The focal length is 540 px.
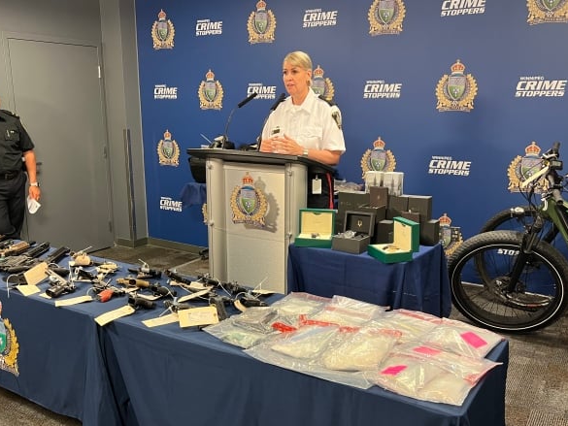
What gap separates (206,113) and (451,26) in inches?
95.1

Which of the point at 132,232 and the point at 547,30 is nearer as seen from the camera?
the point at 547,30

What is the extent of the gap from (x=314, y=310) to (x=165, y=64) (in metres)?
4.14

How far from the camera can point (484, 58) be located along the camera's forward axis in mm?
4119

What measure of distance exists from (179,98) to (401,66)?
231 cm

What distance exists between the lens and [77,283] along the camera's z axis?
2.48 m

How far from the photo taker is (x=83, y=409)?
7.45 feet

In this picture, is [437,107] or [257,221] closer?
[257,221]

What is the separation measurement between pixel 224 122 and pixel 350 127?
1.29m

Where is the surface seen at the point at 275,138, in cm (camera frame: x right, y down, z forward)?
(-6, -46, 336)

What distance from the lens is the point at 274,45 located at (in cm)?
490

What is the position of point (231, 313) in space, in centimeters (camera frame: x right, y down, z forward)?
(-21, 40, 215)

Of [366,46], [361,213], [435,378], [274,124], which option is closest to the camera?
[435,378]

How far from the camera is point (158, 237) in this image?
6.03 m

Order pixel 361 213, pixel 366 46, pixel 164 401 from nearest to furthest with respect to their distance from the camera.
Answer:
pixel 164 401 → pixel 361 213 → pixel 366 46

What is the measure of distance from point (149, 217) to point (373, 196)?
3.66 meters

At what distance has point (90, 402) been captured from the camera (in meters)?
2.12

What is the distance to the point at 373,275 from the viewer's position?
8.85 feet

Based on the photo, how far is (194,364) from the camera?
186cm

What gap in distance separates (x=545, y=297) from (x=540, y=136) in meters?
1.17

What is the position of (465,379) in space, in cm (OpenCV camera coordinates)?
(52, 48, 158)

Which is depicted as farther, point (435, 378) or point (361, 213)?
point (361, 213)

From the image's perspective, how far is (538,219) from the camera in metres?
3.47
